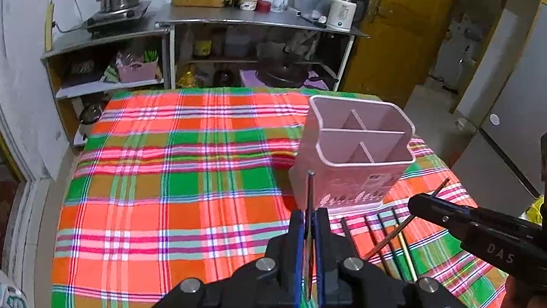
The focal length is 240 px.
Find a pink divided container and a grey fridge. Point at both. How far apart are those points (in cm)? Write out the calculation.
Pink divided container: at (354, 143), depth ~ 32.0 cm
Grey fridge: at (488, 170), depth ~ 94.7 cm
Offset across the image ~ 82.7 cm
Depth offset = 94.7 - 32.0 = 62.7 cm
Total distance = sqrt(offset across the image**2 + depth offset**2) = sqrt(82.7**2 + 62.7**2) = 103.8 cm
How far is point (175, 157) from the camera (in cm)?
34.4
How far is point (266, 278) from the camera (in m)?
0.073
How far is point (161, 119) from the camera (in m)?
0.415
